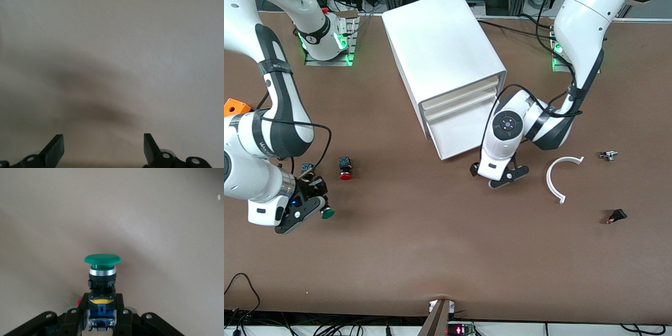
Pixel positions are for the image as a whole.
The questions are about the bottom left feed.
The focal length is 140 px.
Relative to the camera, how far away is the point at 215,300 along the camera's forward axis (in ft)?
1.032

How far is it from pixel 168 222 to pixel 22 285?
1.347 feet

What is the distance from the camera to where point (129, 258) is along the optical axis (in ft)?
1.066

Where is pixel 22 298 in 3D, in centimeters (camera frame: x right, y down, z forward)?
(-24.8, 12.7, 37.0)

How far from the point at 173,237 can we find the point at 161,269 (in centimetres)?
7.8

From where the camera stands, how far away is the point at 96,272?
139mm

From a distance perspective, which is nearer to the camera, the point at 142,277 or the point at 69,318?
the point at 69,318

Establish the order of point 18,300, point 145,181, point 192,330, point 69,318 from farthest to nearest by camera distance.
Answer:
point 18,300
point 192,330
point 145,181
point 69,318

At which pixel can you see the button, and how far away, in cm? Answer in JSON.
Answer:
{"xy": [102, 272], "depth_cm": 13.7}

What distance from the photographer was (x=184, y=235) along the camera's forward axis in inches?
12.01

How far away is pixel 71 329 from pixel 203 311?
1.142ft

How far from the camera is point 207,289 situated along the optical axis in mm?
314

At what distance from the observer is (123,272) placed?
0.330 m

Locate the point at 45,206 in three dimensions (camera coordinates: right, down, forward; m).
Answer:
(-0.168, -0.113, 0.333)

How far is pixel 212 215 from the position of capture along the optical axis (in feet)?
0.965

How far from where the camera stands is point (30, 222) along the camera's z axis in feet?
1.121

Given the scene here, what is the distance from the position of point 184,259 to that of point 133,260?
0.118m

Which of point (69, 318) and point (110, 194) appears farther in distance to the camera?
point (110, 194)
